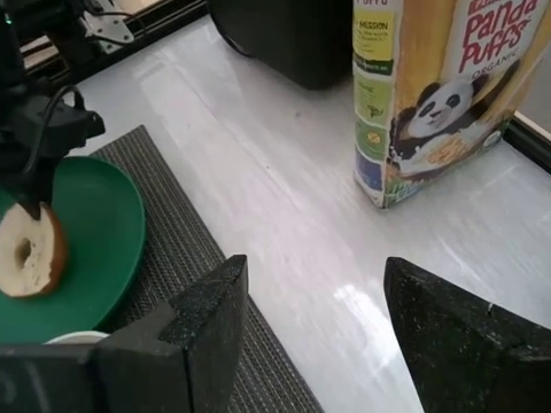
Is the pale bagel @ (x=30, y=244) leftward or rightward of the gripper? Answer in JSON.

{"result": "left"}

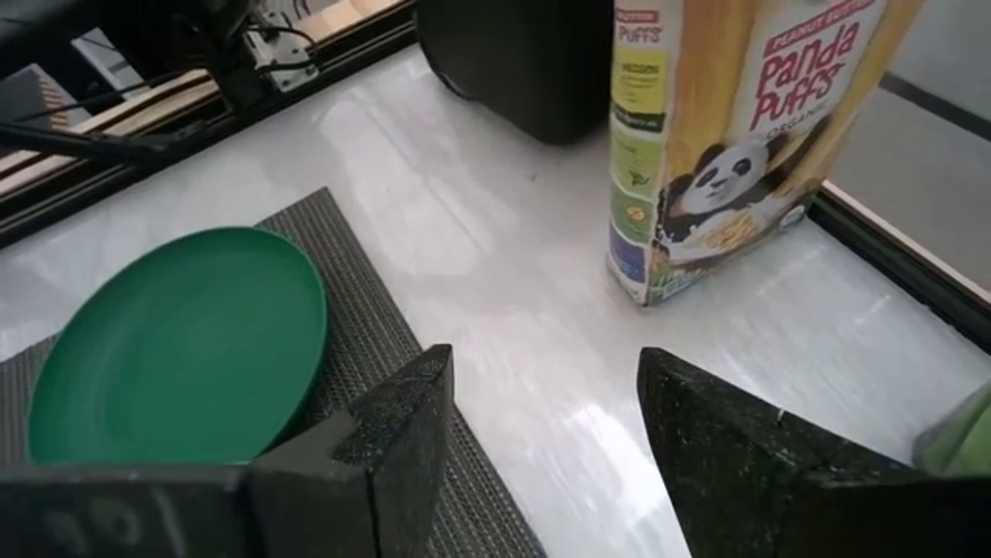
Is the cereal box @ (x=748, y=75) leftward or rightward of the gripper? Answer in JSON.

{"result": "right"}

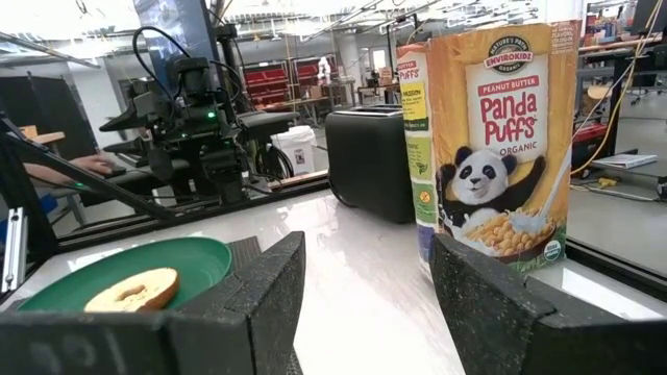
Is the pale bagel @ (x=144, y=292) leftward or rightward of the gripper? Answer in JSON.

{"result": "left"}

